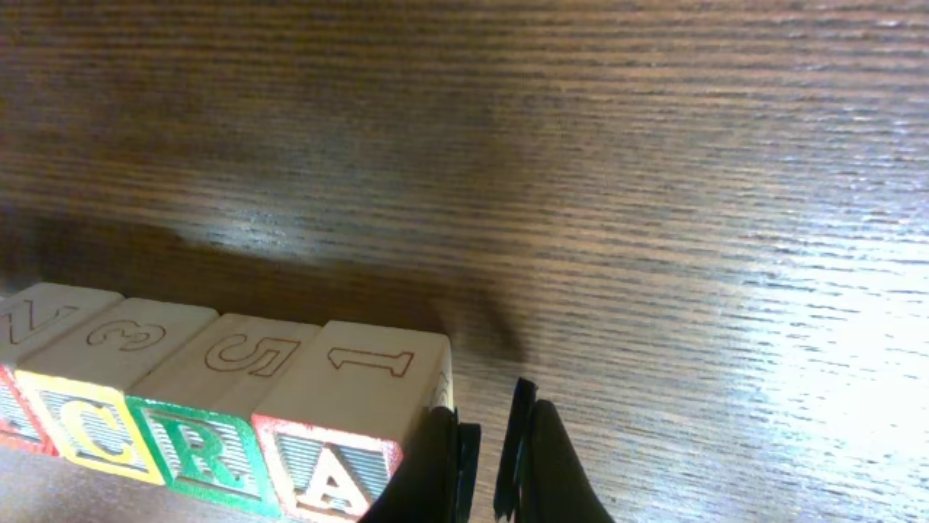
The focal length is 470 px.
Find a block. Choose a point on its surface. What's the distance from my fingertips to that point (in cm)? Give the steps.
Where the fingertips would meet: at (459, 433), depth: about 9.5 cm
Block: at (337, 419), depth: about 8.3 cm
Forward = object depth - fingertip depth = 8.3 - 9.5 = -1.2 cm
Right of the fingertips: about -2.2 cm
Down from the fingertips: about -0.7 cm
Straight-line distance = sqrt(forward^2 + right^2 + down^2) = sqrt((-1.2)^2 + (-2.2)^2 + (-0.7)^2) = 2.6 cm
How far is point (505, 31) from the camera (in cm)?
7.4
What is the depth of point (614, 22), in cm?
7.0
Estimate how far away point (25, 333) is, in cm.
10.9
